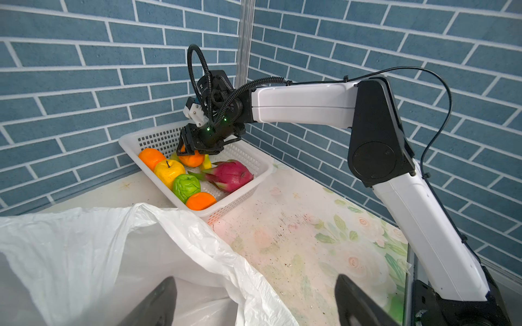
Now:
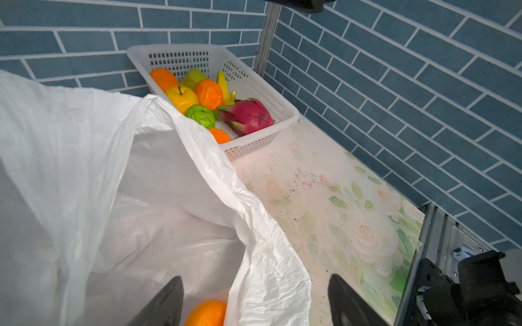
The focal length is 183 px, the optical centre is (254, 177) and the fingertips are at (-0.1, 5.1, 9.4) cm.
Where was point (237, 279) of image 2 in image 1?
out of view
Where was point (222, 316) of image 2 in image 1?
out of view
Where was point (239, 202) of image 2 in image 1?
[223, 265]
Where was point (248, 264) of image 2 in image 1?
[243, 323]
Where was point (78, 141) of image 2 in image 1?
[82, 261]
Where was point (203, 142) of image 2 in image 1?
[184, 223]
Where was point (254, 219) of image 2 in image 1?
[239, 278]
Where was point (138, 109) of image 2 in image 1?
[128, 218]
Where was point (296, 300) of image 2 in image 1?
out of view
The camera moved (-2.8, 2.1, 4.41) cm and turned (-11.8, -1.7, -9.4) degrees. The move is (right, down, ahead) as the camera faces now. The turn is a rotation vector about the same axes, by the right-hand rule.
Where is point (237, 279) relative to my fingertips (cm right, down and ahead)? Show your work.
Same point in image 1: out of view, so can't triangulate
Estimated depth ≈ 19.0 cm
Right of the camera ≈ -1.7 cm
Down from the camera ≈ 9.9 cm
Offset = (right, down, depth) - fingertips = (-1.7, 9.9, 19.0) - (-0.1, 5.1, 9.4) = (-1.6, 4.8, 9.6) cm
Would closing now pinch that exact spot? no
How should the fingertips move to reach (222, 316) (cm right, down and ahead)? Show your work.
Same point in image 1: out of view, so can't triangulate
Estimated depth ≈ 21.3 cm
Right of the camera ≈ -3.7 cm
Down from the camera ≈ 15.0 cm
Offset = (right, down, depth) - fingertips = (-3.7, 15.0, 21.3) - (-0.1, 5.1, 9.4) = (-3.6, 9.9, 11.9) cm
Would closing now pinch that exact spot? no
